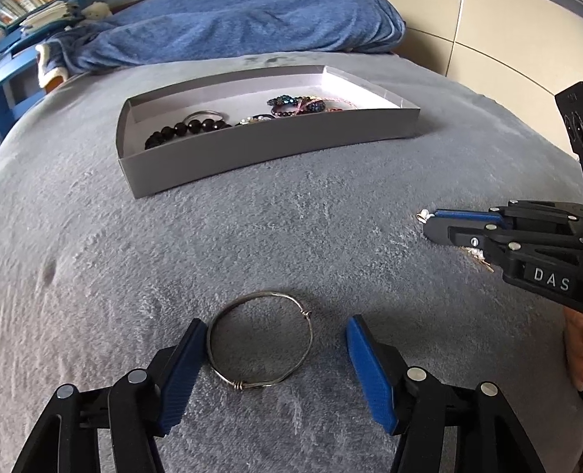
How far back from the lens is the spot at [127, 192]? (Unit: inches) It's about 7.0 inches away.
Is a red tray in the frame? No.
Estimate how far from the lens the spot at [322, 206] is. (Unit: inches) 6.9 inches from the camera.
Point to a grey tray. [269, 143]
